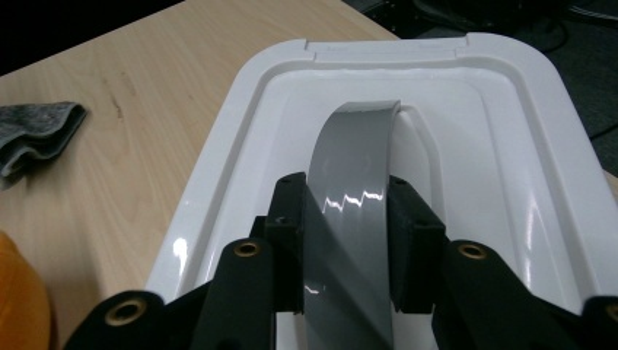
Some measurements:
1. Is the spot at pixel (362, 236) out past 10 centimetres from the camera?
No
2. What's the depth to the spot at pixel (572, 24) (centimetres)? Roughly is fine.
From the lens, the spot at pixel (572, 24) is about 144 centimetres away.
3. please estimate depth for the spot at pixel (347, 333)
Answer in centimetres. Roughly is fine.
From the viewpoint of this photo, the spot at pixel (347, 333) is 7 centimetres away.
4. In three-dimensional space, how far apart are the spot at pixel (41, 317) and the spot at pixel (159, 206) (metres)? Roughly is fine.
The distance from the spot at pixel (41, 317) to the spot at pixel (159, 206) is 0.11 metres.
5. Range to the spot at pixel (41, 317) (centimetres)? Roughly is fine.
The spot at pixel (41, 317) lies at roughly 22 centimetres from the camera.
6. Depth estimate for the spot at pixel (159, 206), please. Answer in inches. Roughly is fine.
In camera coordinates, the spot at pixel (159, 206) has a depth of 12 inches.
